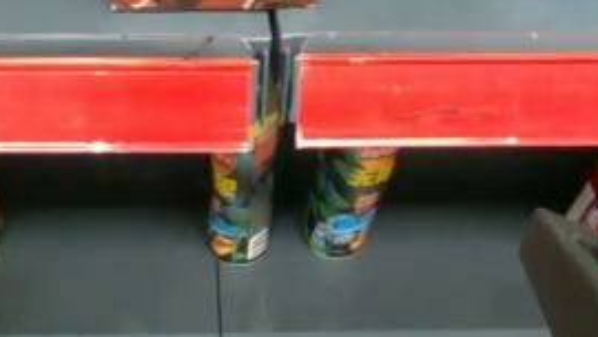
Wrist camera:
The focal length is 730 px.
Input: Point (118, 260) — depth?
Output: 684 millimetres
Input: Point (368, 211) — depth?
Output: 675 millimetres
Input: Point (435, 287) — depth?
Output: 703 millimetres
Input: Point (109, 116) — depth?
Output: 330 millimetres
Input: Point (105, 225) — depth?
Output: 708 millimetres
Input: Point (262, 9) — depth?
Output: 334 millimetres
